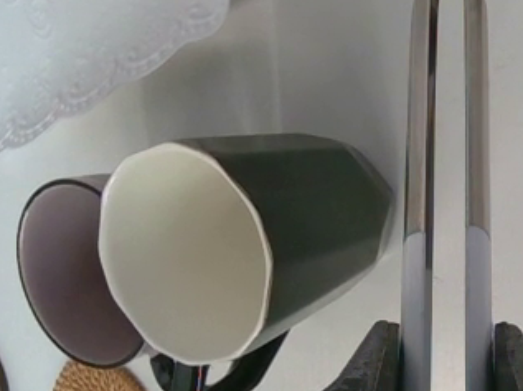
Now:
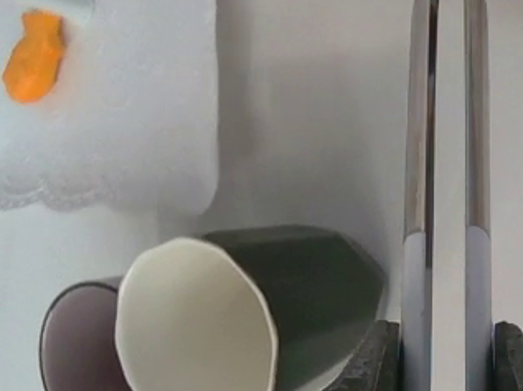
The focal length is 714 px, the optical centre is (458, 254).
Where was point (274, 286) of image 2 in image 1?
[270, 201]
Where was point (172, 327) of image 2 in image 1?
[159, 239]
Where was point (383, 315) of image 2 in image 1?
[388, 235]
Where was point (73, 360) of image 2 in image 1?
[53, 261]
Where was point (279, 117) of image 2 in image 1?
[282, 12]
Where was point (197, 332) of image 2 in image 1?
[186, 246]
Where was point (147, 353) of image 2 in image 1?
[133, 266]
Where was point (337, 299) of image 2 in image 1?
[339, 218]
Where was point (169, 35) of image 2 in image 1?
out of view
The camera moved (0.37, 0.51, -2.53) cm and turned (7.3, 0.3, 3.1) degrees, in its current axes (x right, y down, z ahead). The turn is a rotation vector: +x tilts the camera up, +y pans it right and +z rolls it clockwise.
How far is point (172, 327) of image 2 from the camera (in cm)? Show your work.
Same point in image 1: (159, 239)
Lens distortion: small
Corrected for the turn = (159, 239) rotated by (-7.3, -0.3, -3.1) degrees = (155, 347)
Parallax in y = 347 - 327 = 20 px
Pixels from centre = 347 - 254 = 93 px
Depth = (focal length × move down - pixels from centre × move ahead) / parallax = (714 × 0.51 - 93 × (-2.53)) / 20 = (364.14 - (-235.29)) / 20 = 599.43 / 20 = 30.0 cm
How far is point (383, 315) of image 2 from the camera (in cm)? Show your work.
Same point in image 1: (388, 235)
Lens distortion: small
Corrected for the turn = (388, 235) rotated by (-7.3, -0.3, -3.1) degrees = (385, 330)
Parallax in y = 330 - 315 = 15 px
Pixels from centre = 330 - 254 = 76 px
Depth = (focal length × move down - pixels from centre × move ahead) / parallax = (714 × 0.51 - 76 × (-2.53)) / 15 = (364.14 - (-192.28)) / 15 = 556.42 / 15 = 37.1 cm
